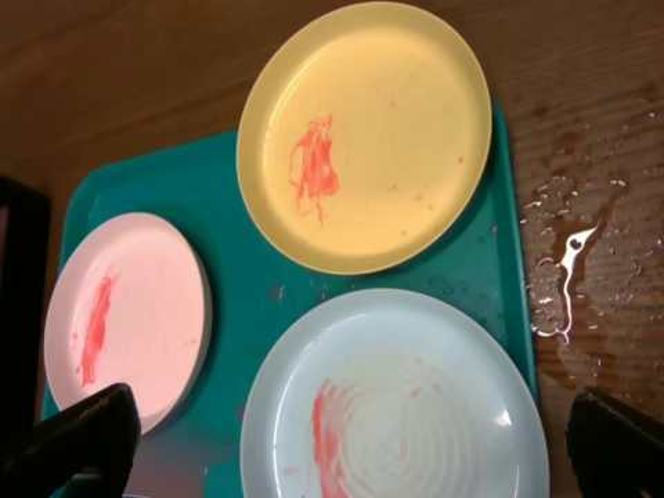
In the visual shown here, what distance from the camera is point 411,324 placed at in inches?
10.95

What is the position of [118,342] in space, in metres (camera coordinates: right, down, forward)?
(-0.187, 0.082, 0.399)

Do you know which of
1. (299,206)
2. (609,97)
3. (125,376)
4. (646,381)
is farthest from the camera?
(125,376)

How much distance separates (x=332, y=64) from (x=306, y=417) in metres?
0.250

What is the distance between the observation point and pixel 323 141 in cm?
33.2

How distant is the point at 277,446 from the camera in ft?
0.986

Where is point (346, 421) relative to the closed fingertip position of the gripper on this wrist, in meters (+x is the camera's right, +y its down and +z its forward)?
(0.006, 0.075, 0.190)

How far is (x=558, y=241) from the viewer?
0.860ft

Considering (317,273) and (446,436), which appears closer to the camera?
(446,436)

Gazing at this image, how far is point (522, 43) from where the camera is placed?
0.297 m

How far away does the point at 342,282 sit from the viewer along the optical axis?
316mm

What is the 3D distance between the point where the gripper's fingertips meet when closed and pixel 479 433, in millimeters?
187

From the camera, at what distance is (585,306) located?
24.9cm

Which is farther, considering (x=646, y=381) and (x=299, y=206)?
(x=299, y=206)

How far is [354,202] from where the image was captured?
1.036 feet

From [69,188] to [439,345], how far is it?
0.423m

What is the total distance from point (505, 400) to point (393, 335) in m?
0.076

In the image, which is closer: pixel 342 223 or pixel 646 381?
pixel 646 381

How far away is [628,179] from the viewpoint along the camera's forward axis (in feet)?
0.827

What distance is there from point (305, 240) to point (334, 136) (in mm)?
79

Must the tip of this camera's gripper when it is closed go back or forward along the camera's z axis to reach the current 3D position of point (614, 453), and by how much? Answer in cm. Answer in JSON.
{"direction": "back", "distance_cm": 1.8}

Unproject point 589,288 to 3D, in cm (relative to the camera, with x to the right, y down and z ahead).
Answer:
(14.8, 2.3, 25.0)

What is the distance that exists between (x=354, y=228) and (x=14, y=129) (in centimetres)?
49.4

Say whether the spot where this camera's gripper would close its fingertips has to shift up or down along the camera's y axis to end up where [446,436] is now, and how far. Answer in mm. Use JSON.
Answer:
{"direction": "down", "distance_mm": 74}

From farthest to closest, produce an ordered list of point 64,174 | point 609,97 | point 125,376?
point 64,174 > point 125,376 > point 609,97

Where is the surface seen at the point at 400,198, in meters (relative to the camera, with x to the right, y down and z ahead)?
(0.046, -0.034, 0.301)

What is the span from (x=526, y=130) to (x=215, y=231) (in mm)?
249
